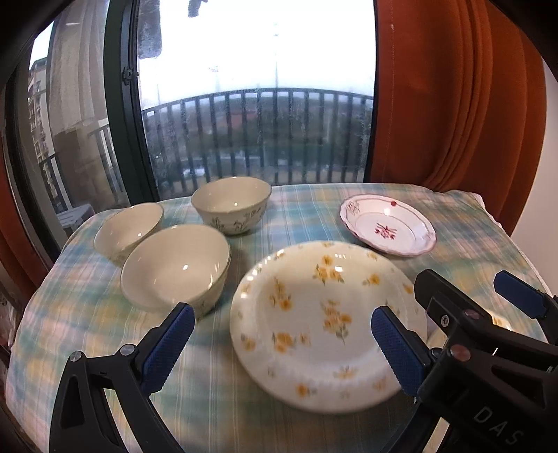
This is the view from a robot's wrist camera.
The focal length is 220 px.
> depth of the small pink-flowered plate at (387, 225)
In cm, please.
The small pink-flowered plate at (387, 225) sits about 35.4 centimetres away.
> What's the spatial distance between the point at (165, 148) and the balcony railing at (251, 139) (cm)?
About 26.9 centimetres apart.
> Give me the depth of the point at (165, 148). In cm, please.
The point at (165, 148) sits about 53.8 centimetres away.
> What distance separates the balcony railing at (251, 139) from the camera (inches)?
21.8 inches.
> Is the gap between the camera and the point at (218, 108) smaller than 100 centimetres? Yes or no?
yes
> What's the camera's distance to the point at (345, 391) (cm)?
Looks like 13.4 centimetres.
